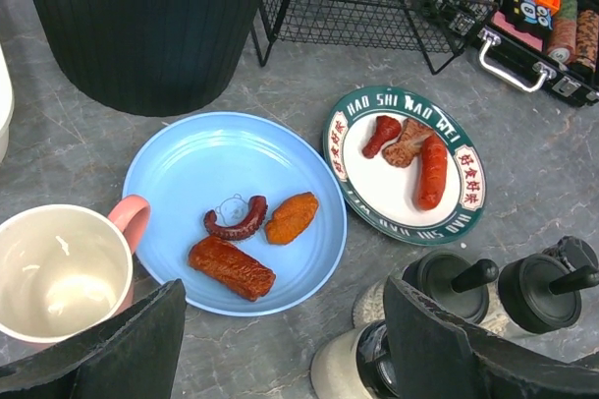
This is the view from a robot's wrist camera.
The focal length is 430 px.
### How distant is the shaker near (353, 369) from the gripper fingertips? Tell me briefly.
Around 6.4 in to the shaker near (353, 369).

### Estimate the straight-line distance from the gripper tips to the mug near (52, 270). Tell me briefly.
Something like 8.7 in.

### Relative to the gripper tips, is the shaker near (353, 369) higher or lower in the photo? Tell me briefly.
In the photo, the shaker near (353, 369) appears lower than the gripper tips.

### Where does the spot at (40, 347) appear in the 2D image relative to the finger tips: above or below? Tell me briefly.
The spot at (40, 347) appears below the finger tips in the 2D image.

